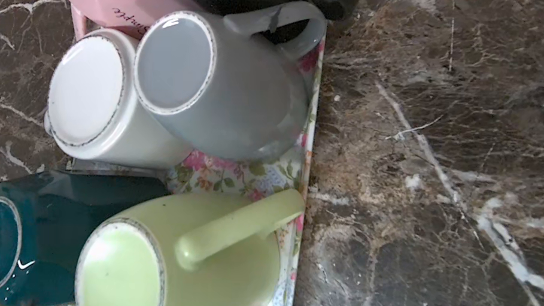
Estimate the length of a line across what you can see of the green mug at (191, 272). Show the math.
True size ~ 11.8 cm
Edge pixels: (75, 285), (280, 263)
Apparent size = sqrt((280 - 75)**2 + (285 - 263)**2) = 206 px
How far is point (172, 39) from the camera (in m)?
0.208
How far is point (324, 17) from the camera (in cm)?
25.0
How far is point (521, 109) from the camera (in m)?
0.223
